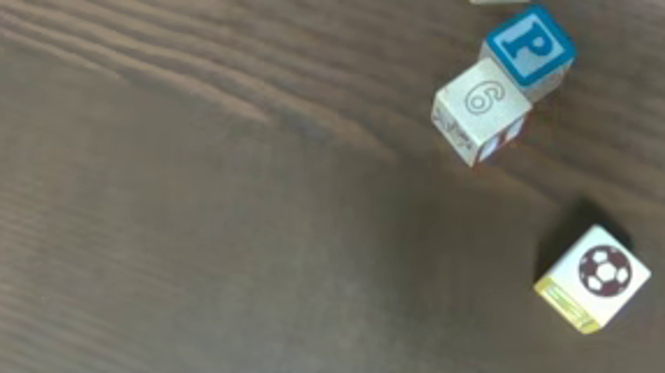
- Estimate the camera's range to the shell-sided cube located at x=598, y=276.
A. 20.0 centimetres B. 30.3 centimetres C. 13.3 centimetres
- B.
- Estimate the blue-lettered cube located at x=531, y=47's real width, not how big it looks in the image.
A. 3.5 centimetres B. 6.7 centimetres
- A.
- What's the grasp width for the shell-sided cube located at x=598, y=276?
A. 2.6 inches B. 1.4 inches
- B.
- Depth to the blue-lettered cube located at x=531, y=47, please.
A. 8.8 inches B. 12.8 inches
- B.
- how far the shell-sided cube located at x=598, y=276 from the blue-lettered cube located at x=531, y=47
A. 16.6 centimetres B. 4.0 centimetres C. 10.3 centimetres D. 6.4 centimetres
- C.
